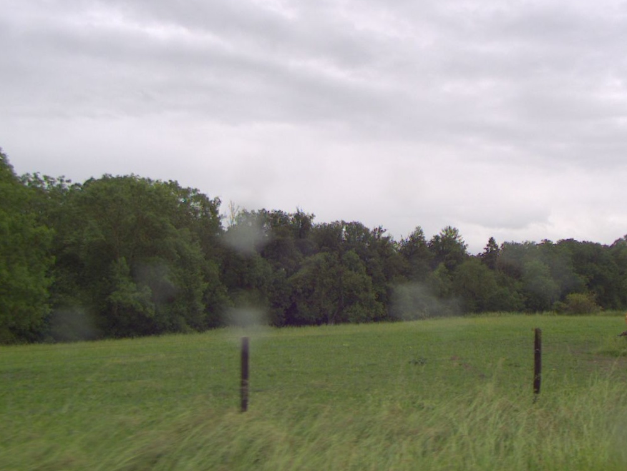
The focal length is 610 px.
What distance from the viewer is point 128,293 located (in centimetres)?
6052

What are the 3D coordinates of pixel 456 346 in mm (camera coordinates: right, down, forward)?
(4695, 3517, 19974)

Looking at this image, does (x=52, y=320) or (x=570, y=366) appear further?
(x=52, y=320)

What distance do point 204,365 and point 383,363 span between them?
180 inches

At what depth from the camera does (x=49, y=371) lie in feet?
48.2

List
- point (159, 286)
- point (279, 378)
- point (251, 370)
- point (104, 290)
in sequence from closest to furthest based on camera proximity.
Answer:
point (279, 378)
point (251, 370)
point (104, 290)
point (159, 286)

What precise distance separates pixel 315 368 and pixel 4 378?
7033mm

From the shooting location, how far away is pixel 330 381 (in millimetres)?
12545

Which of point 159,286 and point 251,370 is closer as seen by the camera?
point 251,370

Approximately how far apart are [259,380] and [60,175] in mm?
66764

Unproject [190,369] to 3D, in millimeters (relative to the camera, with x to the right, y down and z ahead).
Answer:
(-2942, 3090, 14595)

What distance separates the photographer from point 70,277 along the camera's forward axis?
66.4 m

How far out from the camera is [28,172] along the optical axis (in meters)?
69.6

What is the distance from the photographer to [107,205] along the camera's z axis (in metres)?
69.3

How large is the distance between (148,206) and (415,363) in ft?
189

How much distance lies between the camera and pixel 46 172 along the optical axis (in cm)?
7172

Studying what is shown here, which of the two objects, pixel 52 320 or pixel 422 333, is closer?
pixel 422 333

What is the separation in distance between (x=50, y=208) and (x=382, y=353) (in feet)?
189

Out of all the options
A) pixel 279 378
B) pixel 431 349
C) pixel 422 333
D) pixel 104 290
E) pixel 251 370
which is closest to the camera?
pixel 279 378

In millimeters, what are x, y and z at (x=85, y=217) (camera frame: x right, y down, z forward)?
(-28259, -2090, 76959)

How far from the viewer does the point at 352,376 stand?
1316 cm

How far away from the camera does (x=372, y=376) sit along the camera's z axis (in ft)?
43.5

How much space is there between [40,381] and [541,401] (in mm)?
10212
